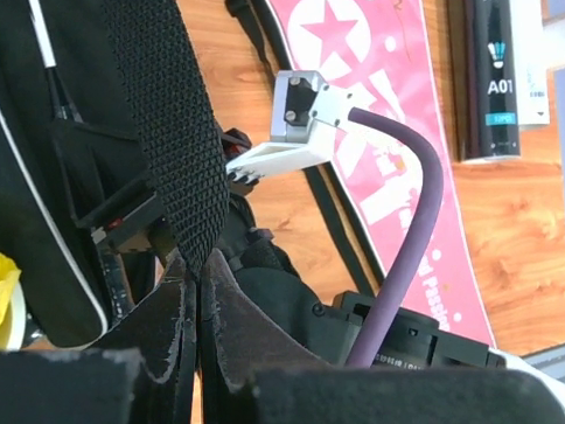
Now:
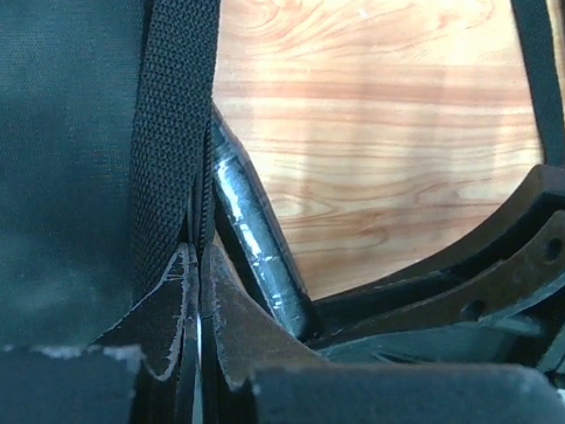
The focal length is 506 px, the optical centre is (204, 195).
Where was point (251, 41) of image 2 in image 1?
hidden
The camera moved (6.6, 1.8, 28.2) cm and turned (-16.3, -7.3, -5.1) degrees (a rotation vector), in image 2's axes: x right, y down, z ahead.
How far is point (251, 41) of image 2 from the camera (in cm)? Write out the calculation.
In image 1: hidden, so can't triangulate
Depth ≈ 20.8 cm
